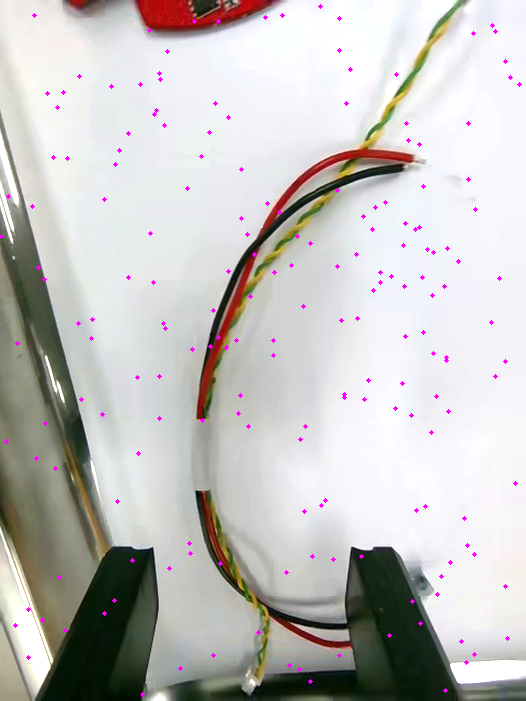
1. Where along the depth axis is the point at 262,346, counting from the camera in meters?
0.124 meters.
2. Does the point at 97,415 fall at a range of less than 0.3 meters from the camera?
Yes.
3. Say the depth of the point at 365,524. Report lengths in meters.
0.136 meters.
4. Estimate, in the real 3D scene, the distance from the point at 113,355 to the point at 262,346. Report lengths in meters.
0.044 meters.
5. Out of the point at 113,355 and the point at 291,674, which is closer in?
The point at 113,355.
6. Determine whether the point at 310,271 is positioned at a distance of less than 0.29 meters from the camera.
Yes.
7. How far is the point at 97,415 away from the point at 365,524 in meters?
0.090 meters.
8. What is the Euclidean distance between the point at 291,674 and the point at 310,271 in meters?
0.141 meters.
